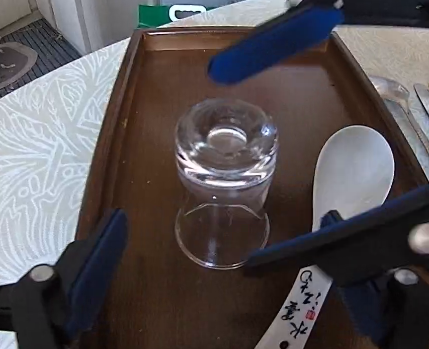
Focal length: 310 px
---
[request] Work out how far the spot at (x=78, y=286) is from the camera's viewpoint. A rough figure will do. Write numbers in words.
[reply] seven centimetres
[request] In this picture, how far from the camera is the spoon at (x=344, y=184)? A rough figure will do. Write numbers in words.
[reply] fourteen centimetres
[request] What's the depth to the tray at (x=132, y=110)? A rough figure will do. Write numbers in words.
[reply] nineteen centimetres
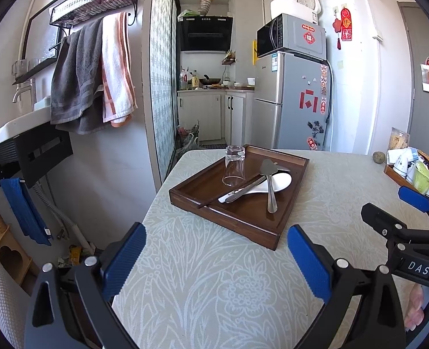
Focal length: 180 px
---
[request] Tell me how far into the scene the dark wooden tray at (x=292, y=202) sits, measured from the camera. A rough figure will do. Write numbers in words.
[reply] twenty-four centimetres
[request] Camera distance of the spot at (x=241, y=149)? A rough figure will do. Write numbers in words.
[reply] twenty-nine centimetres
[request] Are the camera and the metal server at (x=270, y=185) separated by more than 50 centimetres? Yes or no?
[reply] no
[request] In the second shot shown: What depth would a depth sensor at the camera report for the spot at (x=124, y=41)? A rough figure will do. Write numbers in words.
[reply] thirty-eight centimetres
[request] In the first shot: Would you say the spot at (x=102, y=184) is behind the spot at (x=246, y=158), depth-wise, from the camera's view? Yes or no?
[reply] yes
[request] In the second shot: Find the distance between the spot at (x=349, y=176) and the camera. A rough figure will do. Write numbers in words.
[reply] thirty-six centimetres
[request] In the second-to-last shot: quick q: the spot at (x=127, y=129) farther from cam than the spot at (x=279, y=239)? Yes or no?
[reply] yes
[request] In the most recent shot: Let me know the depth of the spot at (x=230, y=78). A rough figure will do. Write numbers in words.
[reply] two hundred twenty-one centimetres
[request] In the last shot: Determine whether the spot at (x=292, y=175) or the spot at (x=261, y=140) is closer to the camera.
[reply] the spot at (x=292, y=175)
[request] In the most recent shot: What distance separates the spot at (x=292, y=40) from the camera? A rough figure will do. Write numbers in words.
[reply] sixty-nine centimetres
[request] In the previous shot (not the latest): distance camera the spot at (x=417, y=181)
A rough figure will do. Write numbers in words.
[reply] fourteen centimetres
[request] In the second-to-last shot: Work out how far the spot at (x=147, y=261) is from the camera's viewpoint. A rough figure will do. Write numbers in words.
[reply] thirteen centimetres
